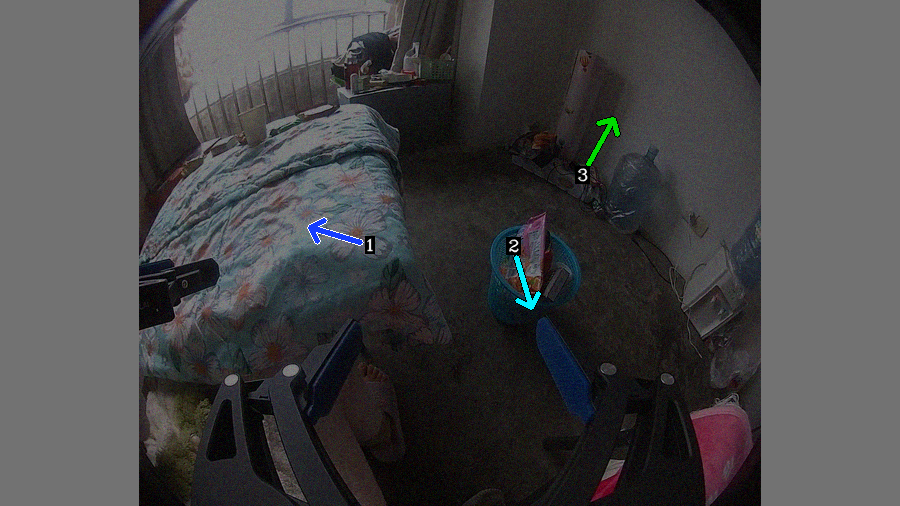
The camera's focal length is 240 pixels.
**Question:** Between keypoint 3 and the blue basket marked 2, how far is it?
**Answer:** 1.273 meters.

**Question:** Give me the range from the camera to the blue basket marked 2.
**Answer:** 0.549 meters.

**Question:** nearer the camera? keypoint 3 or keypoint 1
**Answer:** Keypoint 1.

